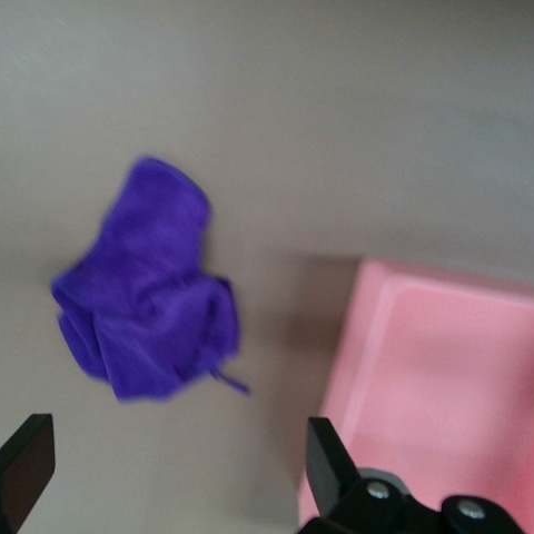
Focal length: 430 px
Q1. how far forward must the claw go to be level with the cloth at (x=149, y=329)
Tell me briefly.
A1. The cloth at (x=149, y=329): 24.1 cm.

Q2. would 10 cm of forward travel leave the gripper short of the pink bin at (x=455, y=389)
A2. yes

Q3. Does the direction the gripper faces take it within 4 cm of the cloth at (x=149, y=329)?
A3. no

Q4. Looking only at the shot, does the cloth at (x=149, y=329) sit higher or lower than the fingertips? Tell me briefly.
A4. In the shot, the cloth at (x=149, y=329) appears higher than the fingertips.

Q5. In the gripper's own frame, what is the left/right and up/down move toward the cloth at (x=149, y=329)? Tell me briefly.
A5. It's 4.7 cm to the left and 2.6 cm down.

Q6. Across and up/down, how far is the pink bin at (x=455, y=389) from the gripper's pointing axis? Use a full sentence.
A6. The gripper should go 26.6 cm to the right and 9.9 cm down.

